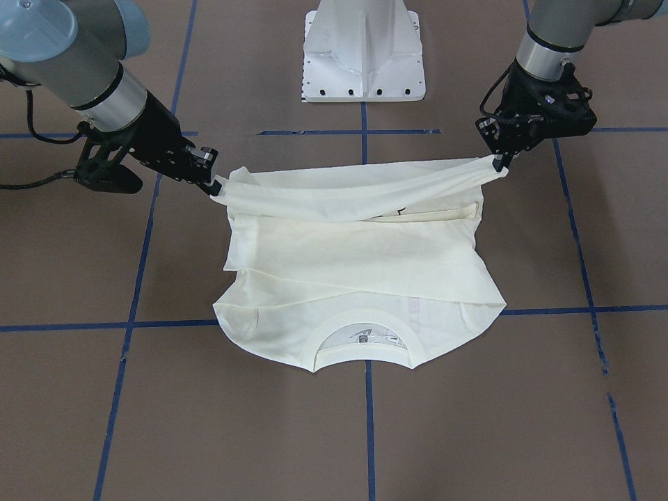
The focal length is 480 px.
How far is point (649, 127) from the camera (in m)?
1.044
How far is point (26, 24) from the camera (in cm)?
43.5
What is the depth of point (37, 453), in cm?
72.4
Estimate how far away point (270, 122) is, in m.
1.005
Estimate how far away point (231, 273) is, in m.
0.854
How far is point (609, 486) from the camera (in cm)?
72.9
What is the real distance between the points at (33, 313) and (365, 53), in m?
0.767
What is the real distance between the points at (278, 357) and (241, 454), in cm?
15.2
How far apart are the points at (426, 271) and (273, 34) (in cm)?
68.0
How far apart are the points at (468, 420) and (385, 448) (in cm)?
13.9
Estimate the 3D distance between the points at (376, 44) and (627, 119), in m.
0.570
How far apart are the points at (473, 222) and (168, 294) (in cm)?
56.1
